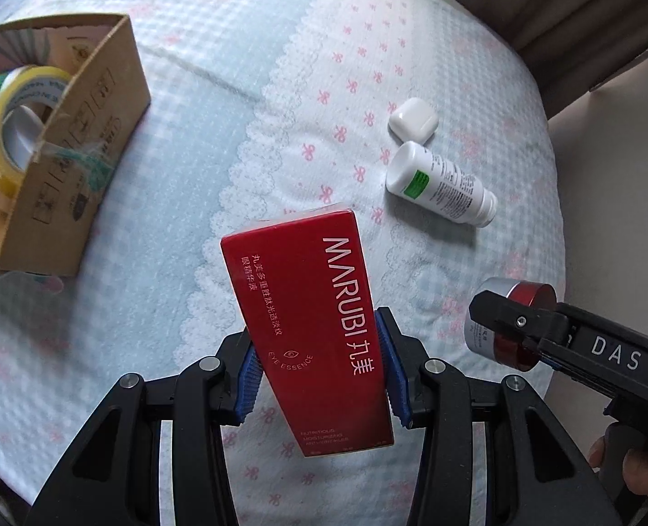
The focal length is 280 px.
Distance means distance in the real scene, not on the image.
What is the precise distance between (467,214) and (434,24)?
33.8 centimetres

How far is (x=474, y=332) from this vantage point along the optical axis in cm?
14.5

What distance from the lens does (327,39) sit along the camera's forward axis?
0.764 feet

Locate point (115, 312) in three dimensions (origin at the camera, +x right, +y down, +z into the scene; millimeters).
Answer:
(-155, 40, 165)

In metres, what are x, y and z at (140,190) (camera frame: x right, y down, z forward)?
(-0.143, -0.053, 0.178)

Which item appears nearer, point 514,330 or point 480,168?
point 514,330

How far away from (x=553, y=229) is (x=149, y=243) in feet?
1.691

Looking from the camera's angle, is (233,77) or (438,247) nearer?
(233,77)

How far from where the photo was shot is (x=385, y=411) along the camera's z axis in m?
0.092

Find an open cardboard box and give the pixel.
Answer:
(73, 159)

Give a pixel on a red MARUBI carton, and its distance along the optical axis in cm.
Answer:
(310,318), 8.1 cm

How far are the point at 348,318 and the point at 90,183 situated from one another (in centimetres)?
19.5

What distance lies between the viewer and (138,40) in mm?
169

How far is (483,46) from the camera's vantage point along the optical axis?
32.5cm

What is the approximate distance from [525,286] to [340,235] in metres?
0.133

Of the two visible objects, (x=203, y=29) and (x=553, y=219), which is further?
(x=553, y=219)

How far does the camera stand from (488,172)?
0.283 m

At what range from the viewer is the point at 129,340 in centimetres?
16.7

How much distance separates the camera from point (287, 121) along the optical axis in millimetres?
216
